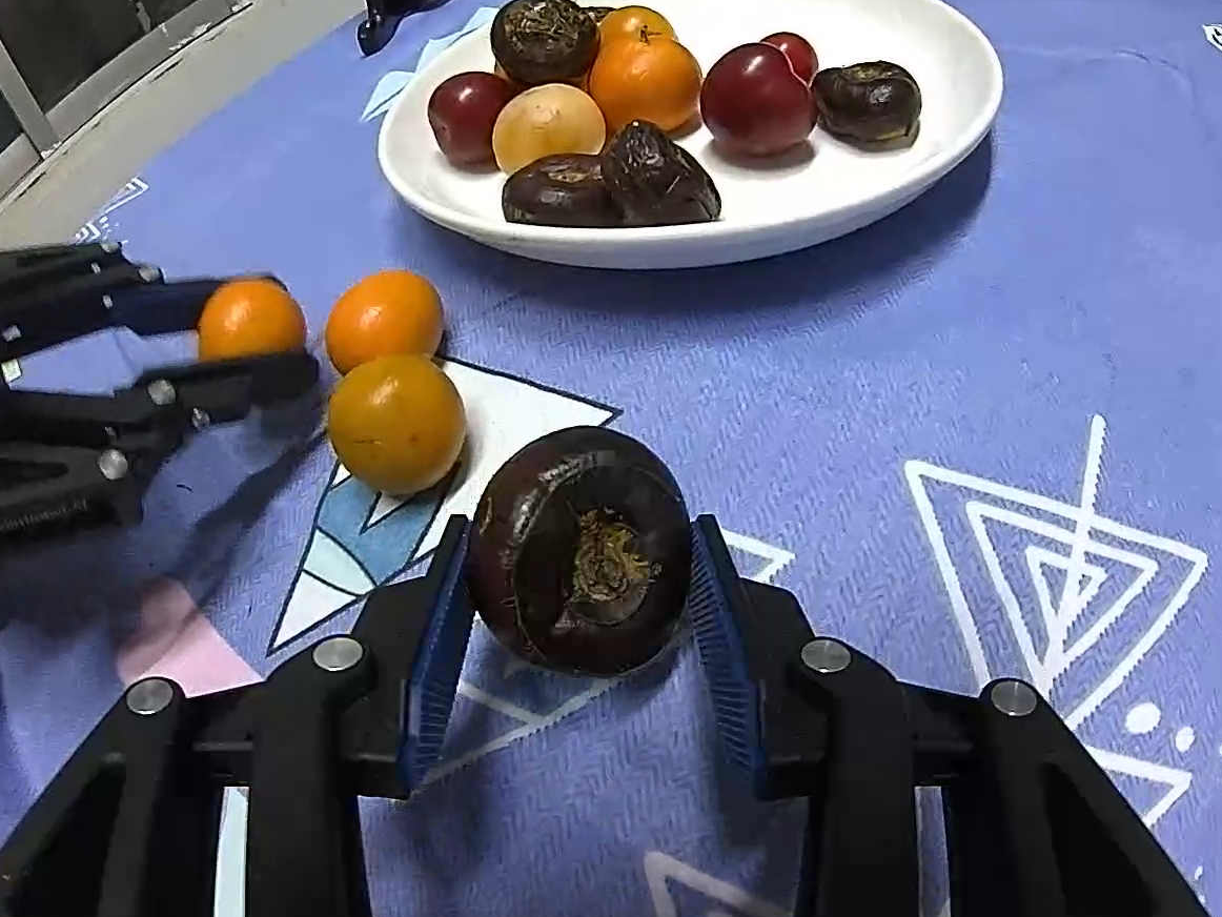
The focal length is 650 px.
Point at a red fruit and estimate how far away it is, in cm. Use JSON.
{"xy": [758, 106], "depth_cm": 19.5}
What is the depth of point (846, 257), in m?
0.188
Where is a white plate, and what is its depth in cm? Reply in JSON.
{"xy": [857, 16], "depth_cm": 26.5}
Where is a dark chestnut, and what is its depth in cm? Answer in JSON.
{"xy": [554, 191], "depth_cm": 19.2}
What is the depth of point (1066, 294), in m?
0.154
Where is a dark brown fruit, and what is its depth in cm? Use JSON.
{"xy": [577, 571], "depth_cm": 10.2}
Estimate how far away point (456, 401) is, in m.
0.162
